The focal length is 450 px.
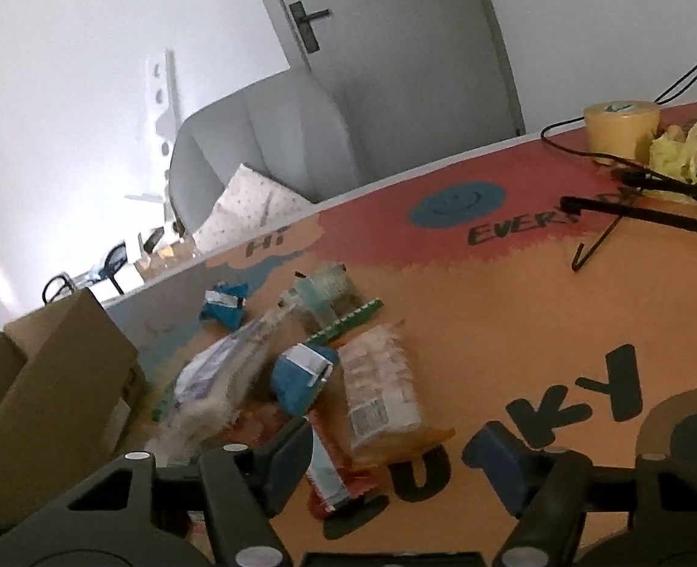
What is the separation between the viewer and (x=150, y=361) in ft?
1.297

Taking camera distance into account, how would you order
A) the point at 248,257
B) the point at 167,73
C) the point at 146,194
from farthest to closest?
the point at 146,194 > the point at 167,73 > the point at 248,257

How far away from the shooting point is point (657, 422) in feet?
0.536

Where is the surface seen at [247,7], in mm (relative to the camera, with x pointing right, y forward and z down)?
(-443, 1601, -1146)

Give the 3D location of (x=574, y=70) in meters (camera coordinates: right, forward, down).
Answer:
(0.671, 1.157, -0.673)

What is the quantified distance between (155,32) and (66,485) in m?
1.952

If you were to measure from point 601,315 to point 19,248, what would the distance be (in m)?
2.751

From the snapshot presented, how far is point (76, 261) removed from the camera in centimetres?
212.6

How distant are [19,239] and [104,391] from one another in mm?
2440

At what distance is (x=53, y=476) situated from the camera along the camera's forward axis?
0.749 feet

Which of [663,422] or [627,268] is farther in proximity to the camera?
[627,268]

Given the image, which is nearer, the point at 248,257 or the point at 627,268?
the point at 627,268

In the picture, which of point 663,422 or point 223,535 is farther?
point 663,422

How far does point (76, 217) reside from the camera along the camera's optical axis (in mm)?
2003

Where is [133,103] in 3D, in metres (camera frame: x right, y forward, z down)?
(-0.971, 1.756, -0.814)

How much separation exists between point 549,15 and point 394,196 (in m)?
1.160

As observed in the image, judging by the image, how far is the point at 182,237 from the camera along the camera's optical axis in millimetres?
1814

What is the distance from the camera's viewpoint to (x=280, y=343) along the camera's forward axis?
0.988 feet

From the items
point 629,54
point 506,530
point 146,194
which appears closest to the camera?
point 506,530

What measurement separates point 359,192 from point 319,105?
0.541m

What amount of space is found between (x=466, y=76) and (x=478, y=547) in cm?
195.0

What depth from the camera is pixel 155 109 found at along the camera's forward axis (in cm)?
173.8

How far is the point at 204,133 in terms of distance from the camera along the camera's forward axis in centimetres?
108.0
